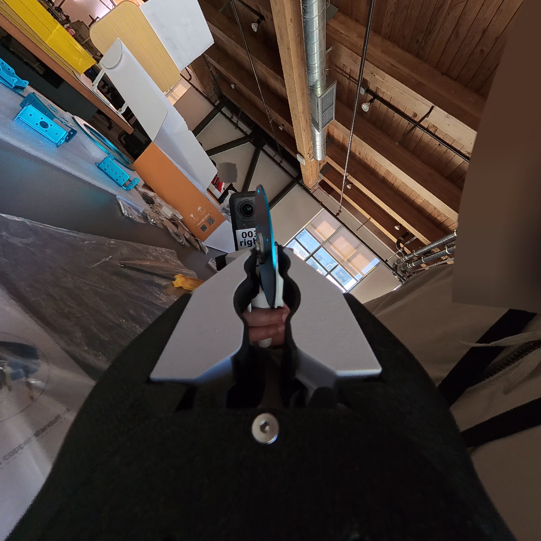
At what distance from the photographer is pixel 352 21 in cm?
275.1

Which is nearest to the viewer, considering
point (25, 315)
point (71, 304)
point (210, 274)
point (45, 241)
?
point (25, 315)

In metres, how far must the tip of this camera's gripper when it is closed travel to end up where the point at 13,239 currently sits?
0.178

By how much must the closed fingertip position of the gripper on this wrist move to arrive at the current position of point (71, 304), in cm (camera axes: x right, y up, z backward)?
(-13.5, -3.8, -0.2)

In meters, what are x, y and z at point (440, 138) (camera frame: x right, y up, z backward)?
(2.207, 1.713, -2.946)

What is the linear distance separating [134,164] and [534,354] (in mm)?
769

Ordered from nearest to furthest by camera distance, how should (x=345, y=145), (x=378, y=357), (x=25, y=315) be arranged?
(x=378, y=357), (x=25, y=315), (x=345, y=145)

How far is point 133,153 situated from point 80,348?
142.87 inches

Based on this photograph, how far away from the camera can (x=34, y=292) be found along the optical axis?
5.52 inches

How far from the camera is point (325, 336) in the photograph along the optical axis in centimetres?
7.6

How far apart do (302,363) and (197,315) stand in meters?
0.041

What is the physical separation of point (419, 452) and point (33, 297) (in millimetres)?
199

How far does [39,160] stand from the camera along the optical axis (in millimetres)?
259

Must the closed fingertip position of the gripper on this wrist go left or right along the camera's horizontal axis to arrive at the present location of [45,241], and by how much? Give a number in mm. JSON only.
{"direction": "left", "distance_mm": 176}

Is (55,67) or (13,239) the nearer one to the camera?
(13,239)

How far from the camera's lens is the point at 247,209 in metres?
0.300

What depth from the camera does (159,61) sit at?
1072mm

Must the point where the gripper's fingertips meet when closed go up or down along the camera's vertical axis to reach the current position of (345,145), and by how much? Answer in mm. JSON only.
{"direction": "up", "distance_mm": 2593}

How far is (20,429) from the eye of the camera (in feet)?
0.306

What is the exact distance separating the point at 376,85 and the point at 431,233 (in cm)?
285.9

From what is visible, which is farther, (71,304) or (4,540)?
(71,304)

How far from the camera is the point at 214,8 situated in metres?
4.771

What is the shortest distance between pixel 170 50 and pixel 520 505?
63.24 inches

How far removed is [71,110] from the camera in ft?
3.225

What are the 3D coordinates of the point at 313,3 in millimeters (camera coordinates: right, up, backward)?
(429, 2683, -2281)

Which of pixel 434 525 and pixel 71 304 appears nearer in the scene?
pixel 434 525

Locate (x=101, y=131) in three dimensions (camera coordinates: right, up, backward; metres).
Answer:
(-2.480, 2.038, -3.326)
